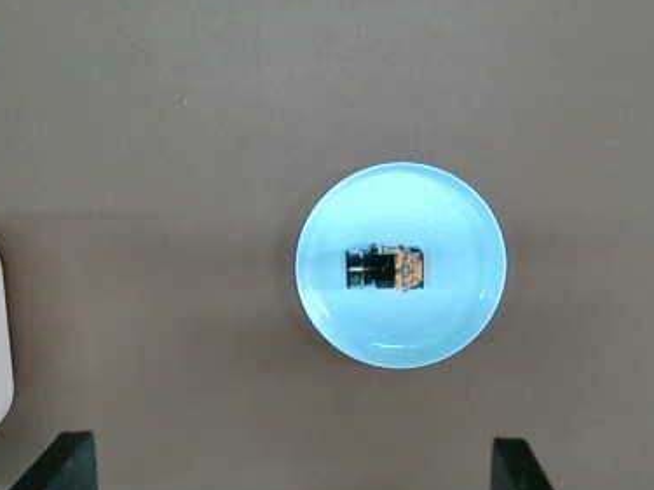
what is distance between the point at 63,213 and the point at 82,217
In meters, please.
0.017 metres
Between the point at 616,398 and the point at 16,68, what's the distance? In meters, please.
0.619 metres
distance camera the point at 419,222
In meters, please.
0.599 metres
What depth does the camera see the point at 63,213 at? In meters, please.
0.609 metres
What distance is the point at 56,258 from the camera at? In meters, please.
0.616 metres
